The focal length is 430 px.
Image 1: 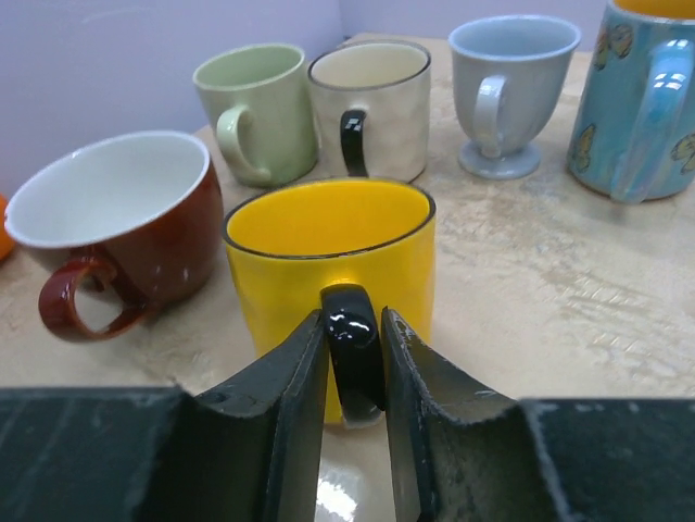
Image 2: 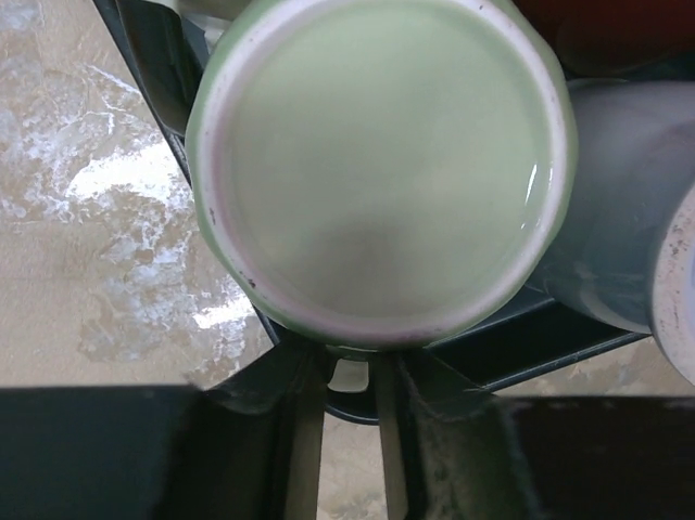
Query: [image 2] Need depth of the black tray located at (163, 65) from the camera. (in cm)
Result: Looks like 9.7 cm.
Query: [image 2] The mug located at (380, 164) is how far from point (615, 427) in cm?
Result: Close to 6.2 cm.
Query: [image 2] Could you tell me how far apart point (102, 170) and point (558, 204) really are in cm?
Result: Roughly 16.6 cm in a straight line.
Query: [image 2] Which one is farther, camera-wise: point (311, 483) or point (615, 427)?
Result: Point (311, 483) is the farther one.
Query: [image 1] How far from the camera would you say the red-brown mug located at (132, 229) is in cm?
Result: The camera is 20.6 cm from the red-brown mug located at (132, 229).
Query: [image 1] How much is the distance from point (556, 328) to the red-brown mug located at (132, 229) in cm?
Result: Around 22.5 cm.
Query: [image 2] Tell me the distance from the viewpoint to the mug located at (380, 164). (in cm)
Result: Estimated at 8.3 cm.
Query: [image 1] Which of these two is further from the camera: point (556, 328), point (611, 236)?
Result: It's point (611, 236).
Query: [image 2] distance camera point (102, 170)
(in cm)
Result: 16.8 cm.
